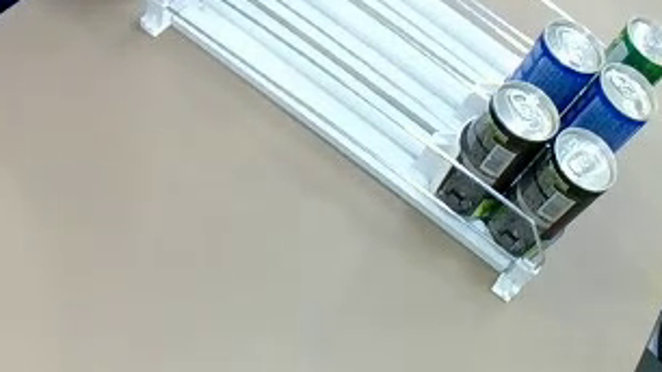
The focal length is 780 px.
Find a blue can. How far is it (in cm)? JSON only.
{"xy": [563, 59], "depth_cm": 54.5}
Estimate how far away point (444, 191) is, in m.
0.609
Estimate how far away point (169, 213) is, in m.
0.557
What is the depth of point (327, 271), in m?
0.574
